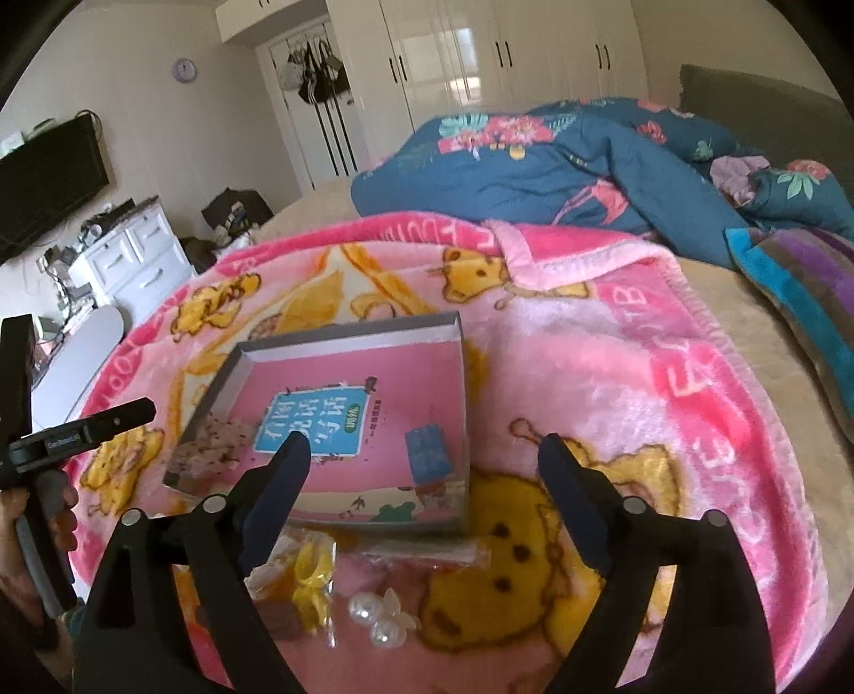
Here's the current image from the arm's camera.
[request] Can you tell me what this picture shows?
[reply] It shows a bedroom seen from a gripper's camera, with an open box and a few small items lying on a pink bear-print blanket on a bed, and a dark floral quilt heaped behind.
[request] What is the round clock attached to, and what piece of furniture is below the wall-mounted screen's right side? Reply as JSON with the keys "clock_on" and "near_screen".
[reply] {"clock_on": "wall", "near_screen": "white chest of drawers"}
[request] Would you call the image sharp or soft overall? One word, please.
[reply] Soft
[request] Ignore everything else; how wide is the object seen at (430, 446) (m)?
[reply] ~0.031 m
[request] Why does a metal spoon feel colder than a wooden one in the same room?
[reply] Metal conducts heat away from your hand faster than wood does.
